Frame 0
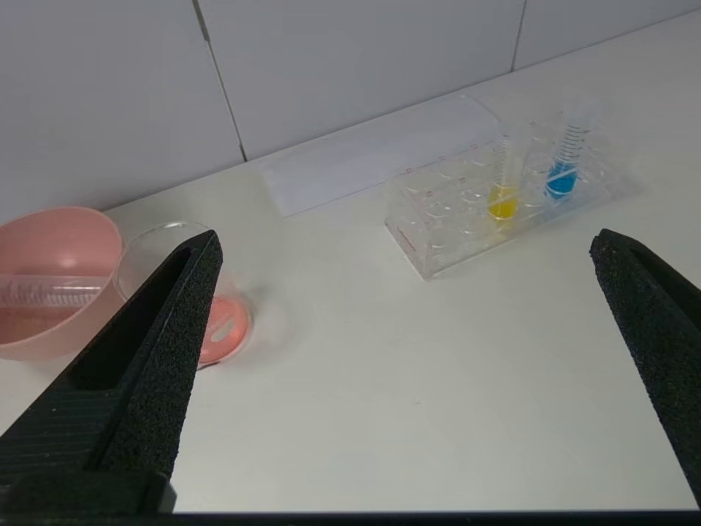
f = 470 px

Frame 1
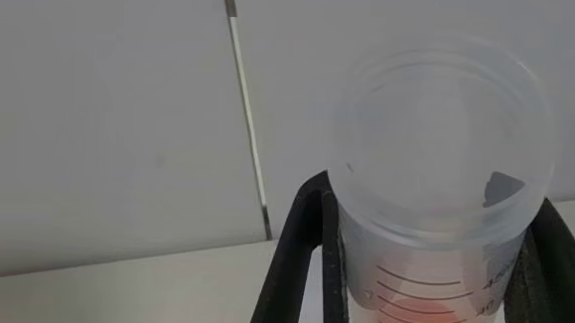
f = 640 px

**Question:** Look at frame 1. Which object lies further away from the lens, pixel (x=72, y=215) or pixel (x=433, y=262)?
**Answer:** Pixel (x=72, y=215) is further away.

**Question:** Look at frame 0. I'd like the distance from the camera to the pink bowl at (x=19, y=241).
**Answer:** Somewhere near 454 millimetres.

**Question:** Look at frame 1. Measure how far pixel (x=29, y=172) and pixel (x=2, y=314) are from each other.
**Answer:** Around 90 millimetres, point to point.

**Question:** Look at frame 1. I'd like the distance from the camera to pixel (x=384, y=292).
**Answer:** 107 millimetres, roughly.

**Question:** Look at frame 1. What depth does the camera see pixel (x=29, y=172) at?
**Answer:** 383 millimetres or so.

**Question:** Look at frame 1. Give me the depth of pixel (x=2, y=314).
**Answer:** About 399 millimetres.

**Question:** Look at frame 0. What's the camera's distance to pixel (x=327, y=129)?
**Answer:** Looks like 606 millimetres.

